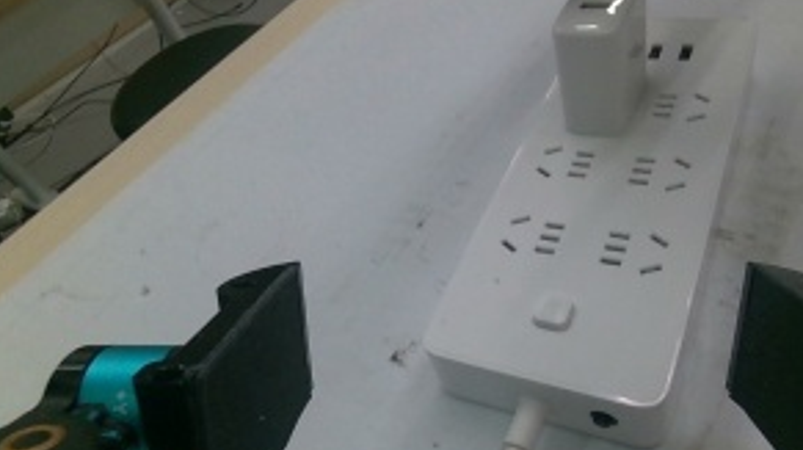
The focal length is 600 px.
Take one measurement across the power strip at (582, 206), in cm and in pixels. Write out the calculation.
Physical span: about 8.4 cm
Opposite edges: (502, 186), (707, 239)
Span in the image = sqrt((707 - 502)^2 + (239 - 186)^2) = 212 px
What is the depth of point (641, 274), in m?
0.210
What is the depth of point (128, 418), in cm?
7.7
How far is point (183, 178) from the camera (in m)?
0.367
